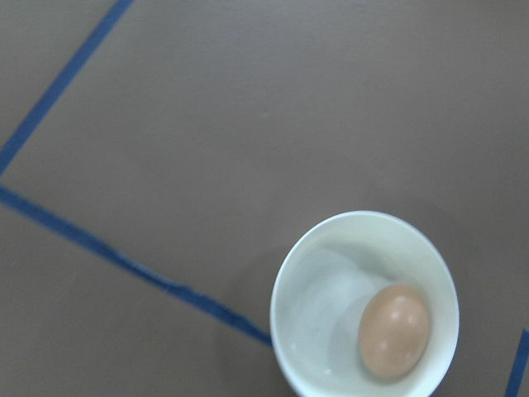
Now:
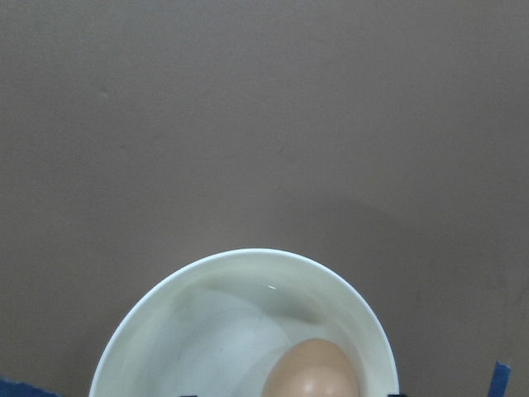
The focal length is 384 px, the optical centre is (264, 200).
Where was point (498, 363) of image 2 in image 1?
[525, 331]
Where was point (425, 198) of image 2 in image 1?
[474, 204]
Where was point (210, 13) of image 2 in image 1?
[335, 67]
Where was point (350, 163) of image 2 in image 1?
[423, 174]
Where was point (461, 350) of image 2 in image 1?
[497, 317]
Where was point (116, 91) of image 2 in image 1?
[274, 112]
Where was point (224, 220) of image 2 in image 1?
[336, 203]
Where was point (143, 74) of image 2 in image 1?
[291, 103]
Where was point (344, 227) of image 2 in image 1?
[417, 218]
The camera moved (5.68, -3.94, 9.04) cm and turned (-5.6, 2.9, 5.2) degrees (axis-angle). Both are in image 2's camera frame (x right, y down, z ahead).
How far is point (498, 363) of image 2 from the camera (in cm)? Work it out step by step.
In image 1: (525, 331)
Lens distortion: small
Corrected for the turn = (525, 331) rotated by (5.6, -2.9, -5.2) degrees = (500, 265)
Disparity in y = 265 - 363 = -98 px
Pixels from centre = 265 - 200 = 65 px
Depth = (focal length * move down - pixels from centre * move ahead) / disparity = (384 * (-3.94) - 65 * 9.04) / (-98) = (-1512.96 - 587.6) / (-98) = -2100.56 / (-98) = 21.4 cm
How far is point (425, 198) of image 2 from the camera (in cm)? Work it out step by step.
In image 1: (474, 204)
Lens distortion: small
Corrected for the turn = (474, 204) rotated by (5.6, -2.9, -5.2) degrees = (448, 149)
Disparity in y = 149 - 198 = -49 px
Pixels from centre = 149 - 200 = -51 px
Depth = (focal length * move down - pixels from centre * move ahead) / disparity = (384 * (-3.94) - (-51) * 9.04) / (-49) = (-1512.96 - (-461.04)) / (-49) = -1051.92 / (-49) = 21.5 cm
